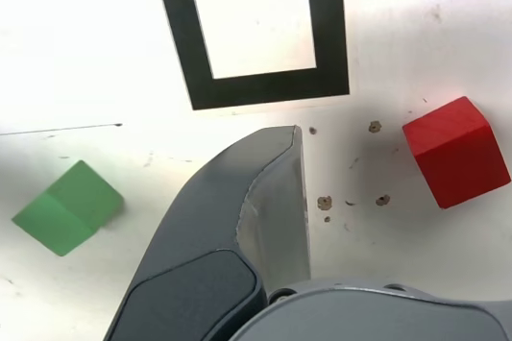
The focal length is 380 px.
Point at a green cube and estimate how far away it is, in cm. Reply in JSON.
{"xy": [68, 207], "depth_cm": 23.2}
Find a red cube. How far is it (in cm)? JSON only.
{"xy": [455, 164], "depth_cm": 19.4}
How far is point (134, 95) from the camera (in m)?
0.233
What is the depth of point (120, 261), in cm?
30.7
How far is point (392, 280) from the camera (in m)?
0.294
